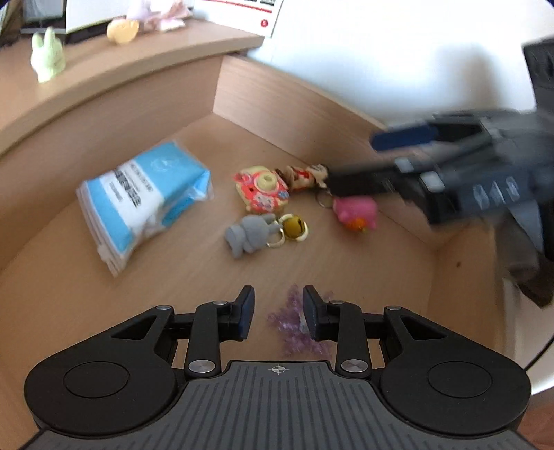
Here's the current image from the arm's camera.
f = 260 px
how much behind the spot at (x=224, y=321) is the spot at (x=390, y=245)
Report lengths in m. It's 0.178 meters deeper.
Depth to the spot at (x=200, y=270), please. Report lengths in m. 0.198 meters, roughly.
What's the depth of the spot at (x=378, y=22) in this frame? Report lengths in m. Around 0.195 meters.
